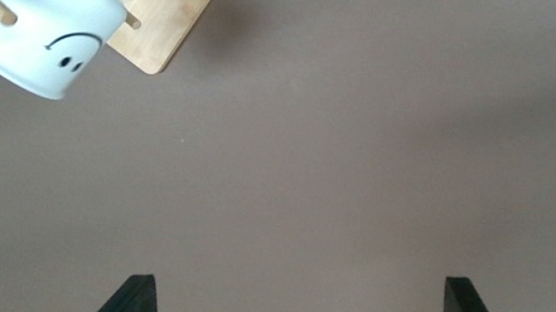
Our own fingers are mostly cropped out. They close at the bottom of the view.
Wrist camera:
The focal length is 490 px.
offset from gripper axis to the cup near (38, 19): Left 0.184 meters, then up 0.114 meters.
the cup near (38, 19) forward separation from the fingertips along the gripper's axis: 0.167 meters.
